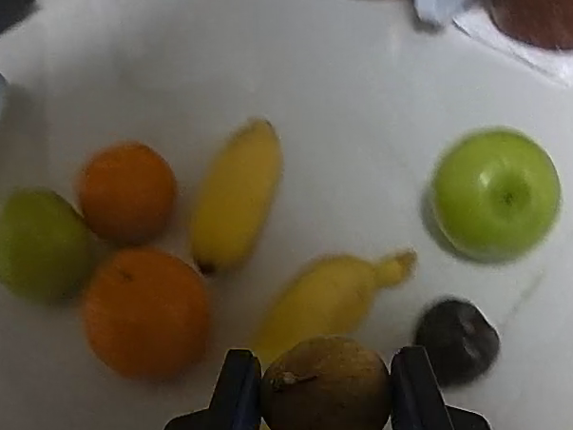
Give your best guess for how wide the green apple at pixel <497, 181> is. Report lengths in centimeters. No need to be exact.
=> Side to side, the width of the green apple at pixel <497, 181> is about 5 centimeters.
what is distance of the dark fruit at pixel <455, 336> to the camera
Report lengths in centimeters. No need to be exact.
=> From the lens, the dark fruit at pixel <455, 336> is about 18 centimeters away.
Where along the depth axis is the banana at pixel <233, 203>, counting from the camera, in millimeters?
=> The camera is separated from the banana at pixel <233, 203> by 239 millimeters.
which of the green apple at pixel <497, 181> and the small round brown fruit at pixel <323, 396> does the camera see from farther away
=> Of the green apple at pixel <497, 181> and the small round brown fruit at pixel <323, 396>, the one farther from the camera is the green apple.
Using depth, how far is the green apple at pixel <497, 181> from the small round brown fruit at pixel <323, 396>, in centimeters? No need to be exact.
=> Going straight from the green apple at pixel <497, 181> to the small round brown fruit at pixel <323, 396> covers 12 centimeters.
